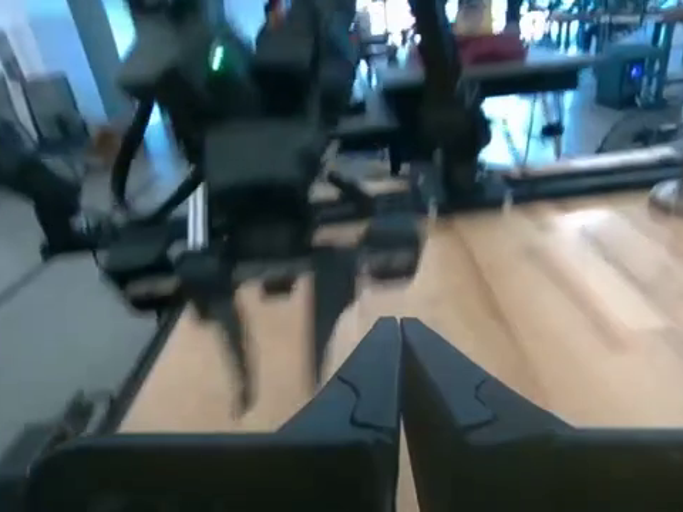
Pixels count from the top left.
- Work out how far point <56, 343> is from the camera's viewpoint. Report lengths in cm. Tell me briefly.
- 202.2 cm.
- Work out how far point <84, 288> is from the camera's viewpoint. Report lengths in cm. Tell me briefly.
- 248.4 cm.
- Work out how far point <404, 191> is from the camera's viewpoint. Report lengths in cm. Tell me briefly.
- 70.3 cm.
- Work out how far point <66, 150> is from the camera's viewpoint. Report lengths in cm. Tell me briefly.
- 428.2 cm.
